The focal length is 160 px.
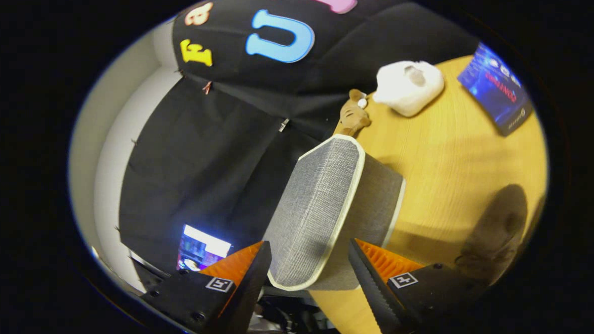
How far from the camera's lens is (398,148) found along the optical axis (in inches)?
12.81

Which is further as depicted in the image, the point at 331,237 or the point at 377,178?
the point at 377,178

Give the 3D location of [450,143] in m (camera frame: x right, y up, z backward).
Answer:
(0.267, 0.054, -0.193)

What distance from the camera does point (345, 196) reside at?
208mm

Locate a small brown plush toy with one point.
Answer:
(354,114)

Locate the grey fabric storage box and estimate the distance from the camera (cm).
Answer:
(326, 205), 20.5 cm

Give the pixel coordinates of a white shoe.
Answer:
(409, 87)

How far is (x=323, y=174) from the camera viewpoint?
21.5 cm

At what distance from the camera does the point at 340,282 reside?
0.194 m

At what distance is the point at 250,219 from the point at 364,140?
36.36 inches

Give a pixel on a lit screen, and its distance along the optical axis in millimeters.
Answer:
(201, 250), 896 millimeters

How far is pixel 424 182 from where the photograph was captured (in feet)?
0.737

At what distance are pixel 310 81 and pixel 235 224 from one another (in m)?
1.092

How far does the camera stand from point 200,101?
3.505ft

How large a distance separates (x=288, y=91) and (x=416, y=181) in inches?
34.19

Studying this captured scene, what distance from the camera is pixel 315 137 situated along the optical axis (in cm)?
111.7

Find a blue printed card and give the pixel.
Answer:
(497, 92)

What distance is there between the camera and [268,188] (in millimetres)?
1076

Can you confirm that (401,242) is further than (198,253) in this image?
No

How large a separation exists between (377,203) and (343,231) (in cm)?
8.0

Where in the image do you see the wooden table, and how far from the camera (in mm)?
(452,164), 178 mm

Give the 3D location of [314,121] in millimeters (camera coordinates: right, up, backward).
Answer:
(109, 347, -1059)

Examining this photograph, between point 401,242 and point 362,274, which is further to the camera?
point 401,242
